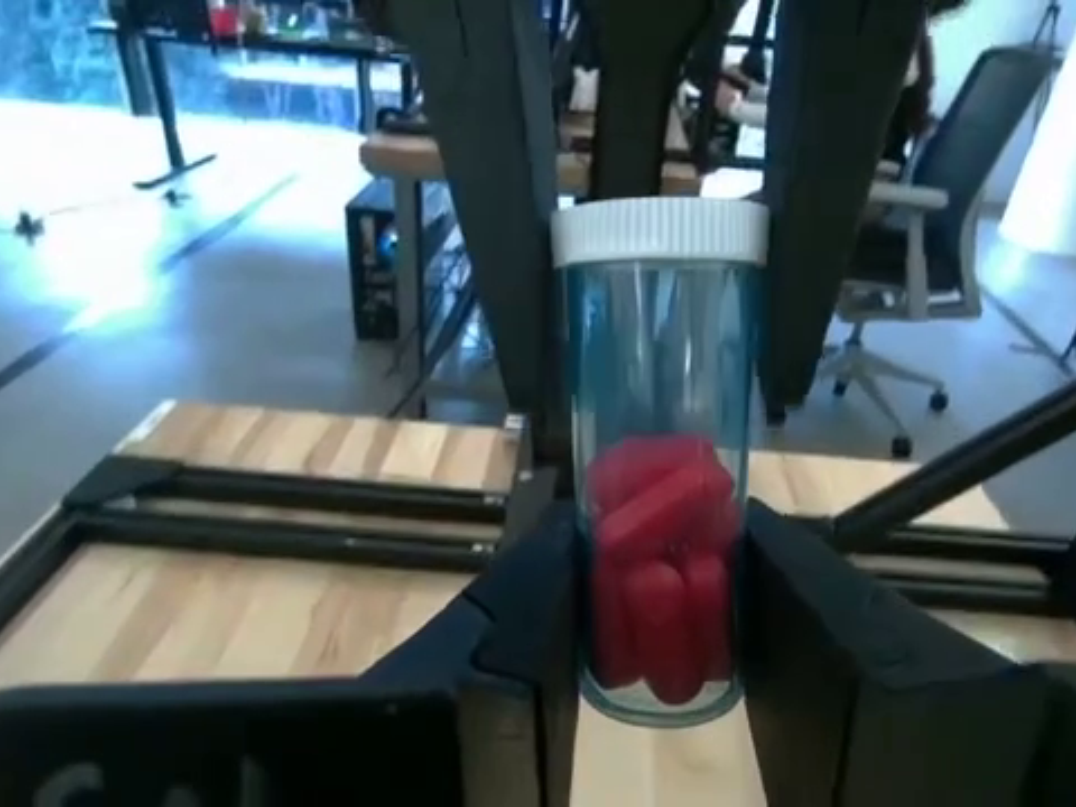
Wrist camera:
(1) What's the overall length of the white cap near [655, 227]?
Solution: 1.0 in
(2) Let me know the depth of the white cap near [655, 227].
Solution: 3.1 in
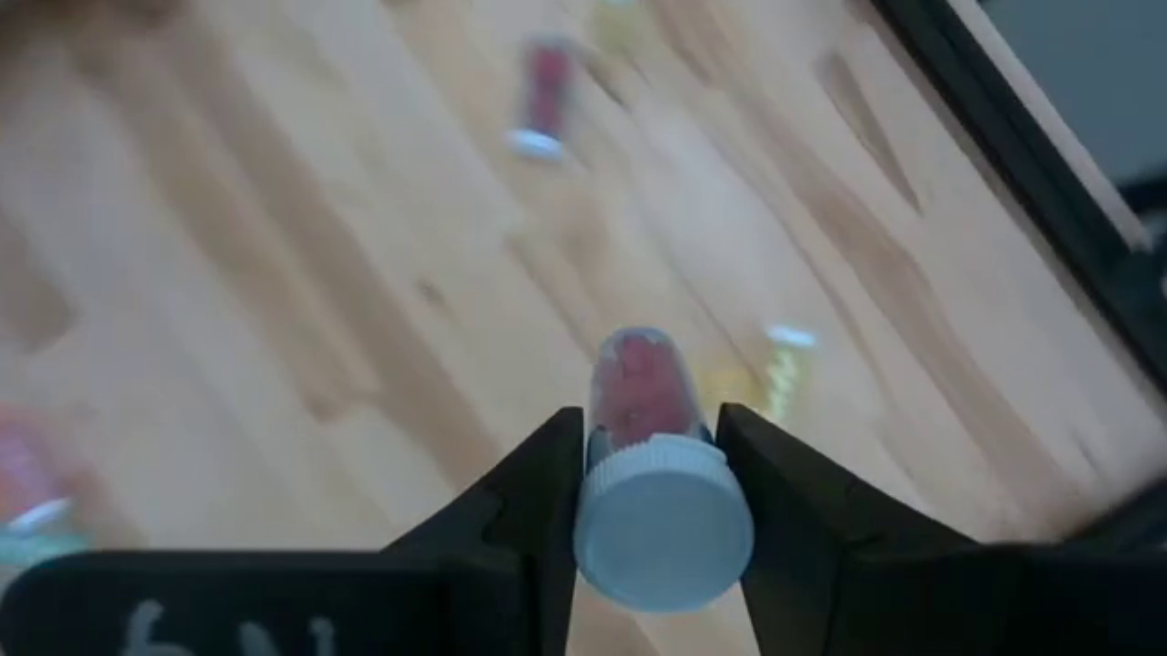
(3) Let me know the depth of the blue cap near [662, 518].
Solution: 3.2 in
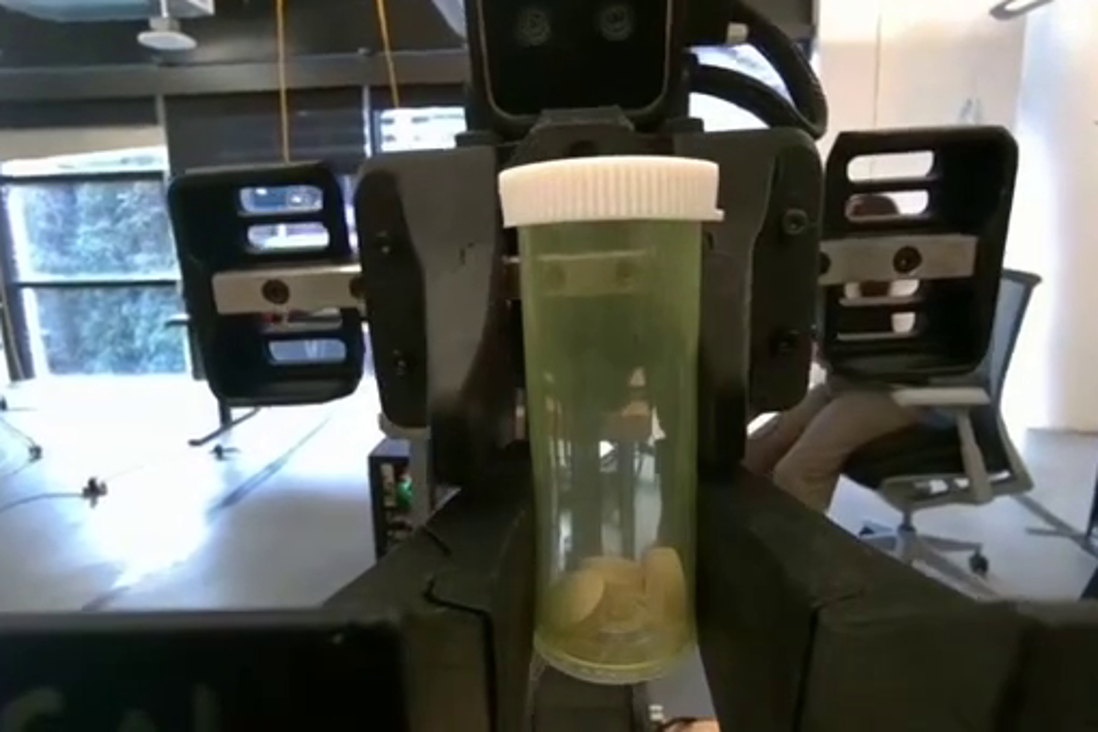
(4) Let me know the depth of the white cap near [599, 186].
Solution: 3.1 in
